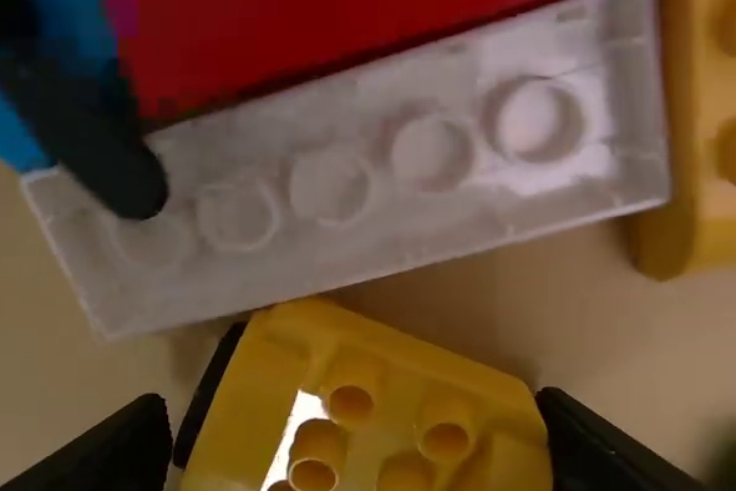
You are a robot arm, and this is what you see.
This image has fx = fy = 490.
1. How far off is the long white block at pixel (387, 156) from the fingertips in each gripper direction? Tell me briefly.
It's 0.2 in right, 2.0 in up and 0.1 in forward.
2. Before grasping the red block at pixel (375, 1), what lateral and vertical alignment move is needed? Tell me briefly.
0.1 in right and 2.9 in up, roughly.
3. If I want the fingers aimed exactly at the yellow block at pixel (350, 368), how do I shift them without going forward? Tell me briefly.
Translate 0.0 in left and 0.8 in up.
